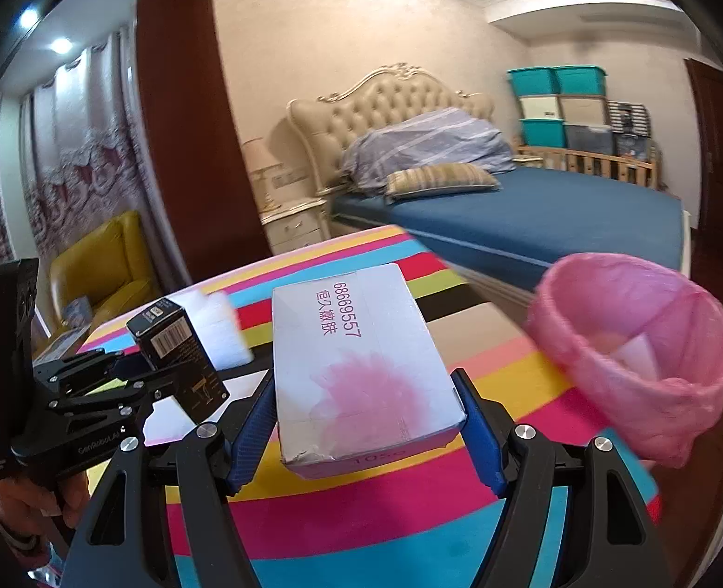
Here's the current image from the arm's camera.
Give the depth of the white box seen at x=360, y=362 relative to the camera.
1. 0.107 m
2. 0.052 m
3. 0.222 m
1. 0.107 m

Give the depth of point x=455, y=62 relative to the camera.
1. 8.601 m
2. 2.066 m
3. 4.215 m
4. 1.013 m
2. 2.066 m

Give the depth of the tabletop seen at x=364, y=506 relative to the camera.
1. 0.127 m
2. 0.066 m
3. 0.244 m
1. 0.127 m

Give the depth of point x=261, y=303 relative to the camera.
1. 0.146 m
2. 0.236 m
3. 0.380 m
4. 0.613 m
3. 0.380 m

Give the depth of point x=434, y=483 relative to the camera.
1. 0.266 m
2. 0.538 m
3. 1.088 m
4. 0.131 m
4. 0.131 m

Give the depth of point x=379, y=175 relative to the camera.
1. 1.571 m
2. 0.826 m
1. 1.571 m

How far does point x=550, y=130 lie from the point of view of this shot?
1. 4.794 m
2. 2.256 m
2. 2.256 m

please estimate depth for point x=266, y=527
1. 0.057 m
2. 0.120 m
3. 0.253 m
2. 0.120 m

